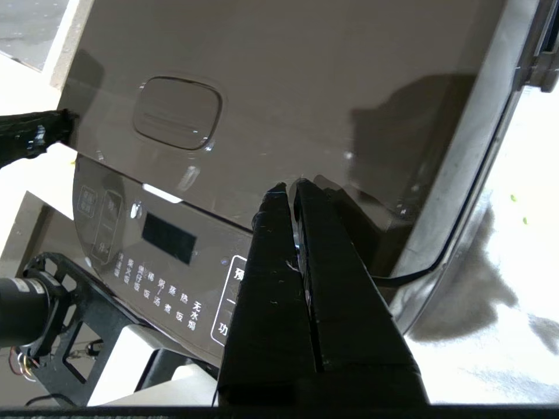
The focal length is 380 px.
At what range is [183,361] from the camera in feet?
1.397

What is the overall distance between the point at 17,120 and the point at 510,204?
0.347 m

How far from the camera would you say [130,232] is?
22.9 centimetres

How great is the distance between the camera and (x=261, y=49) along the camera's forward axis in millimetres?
186

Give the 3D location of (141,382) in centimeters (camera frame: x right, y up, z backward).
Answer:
(-15.7, -19.5, -41.8)

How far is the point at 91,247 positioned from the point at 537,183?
1.068 feet

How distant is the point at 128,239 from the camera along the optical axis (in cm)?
22.9

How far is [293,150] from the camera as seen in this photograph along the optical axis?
173mm

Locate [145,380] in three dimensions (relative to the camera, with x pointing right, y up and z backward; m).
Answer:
(-0.152, -0.194, -0.419)

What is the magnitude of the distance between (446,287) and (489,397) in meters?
0.083

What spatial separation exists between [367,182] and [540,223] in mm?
203

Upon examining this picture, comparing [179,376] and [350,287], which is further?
[179,376]

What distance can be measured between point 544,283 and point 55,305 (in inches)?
21.69

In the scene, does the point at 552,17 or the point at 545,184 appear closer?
the point at 552,17

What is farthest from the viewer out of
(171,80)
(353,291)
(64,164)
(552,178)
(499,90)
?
(64,164)

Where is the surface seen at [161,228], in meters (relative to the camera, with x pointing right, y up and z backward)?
(-0.068, -0.011, -0.214)

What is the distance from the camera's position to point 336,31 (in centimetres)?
16.6

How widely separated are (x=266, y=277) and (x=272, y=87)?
0.118 m

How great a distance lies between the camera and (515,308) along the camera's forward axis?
283 mm

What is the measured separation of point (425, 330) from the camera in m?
0.308

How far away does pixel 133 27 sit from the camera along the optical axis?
235 mm

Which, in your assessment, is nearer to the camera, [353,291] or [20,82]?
[353,291]

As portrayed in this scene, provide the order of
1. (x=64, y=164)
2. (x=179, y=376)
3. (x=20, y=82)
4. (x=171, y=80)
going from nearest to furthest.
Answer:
(x=171, y=80)
(x=179, y=376)
(x=64, y=164)
(x=20, y=82)
